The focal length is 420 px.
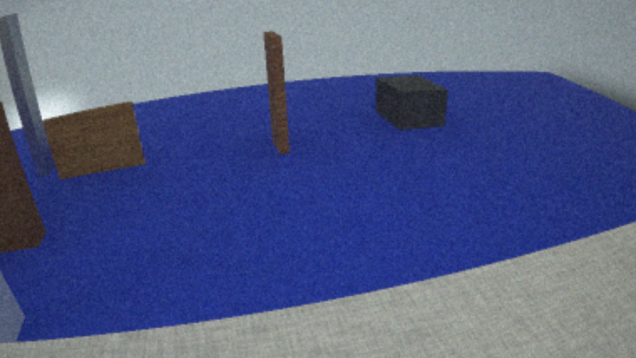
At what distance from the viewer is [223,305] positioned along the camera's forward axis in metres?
1.514

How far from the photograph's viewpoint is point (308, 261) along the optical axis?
69.07 inches

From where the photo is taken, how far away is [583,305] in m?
0.262

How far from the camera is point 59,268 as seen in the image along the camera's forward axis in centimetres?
168.0

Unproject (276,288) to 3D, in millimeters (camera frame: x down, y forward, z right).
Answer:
(433, 1603, -158)

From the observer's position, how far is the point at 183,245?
73.30 inches

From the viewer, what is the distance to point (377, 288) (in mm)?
1600

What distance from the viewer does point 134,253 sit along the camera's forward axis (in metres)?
1.799

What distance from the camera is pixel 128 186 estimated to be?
2.408 metres

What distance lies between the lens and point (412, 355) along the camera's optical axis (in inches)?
9.21
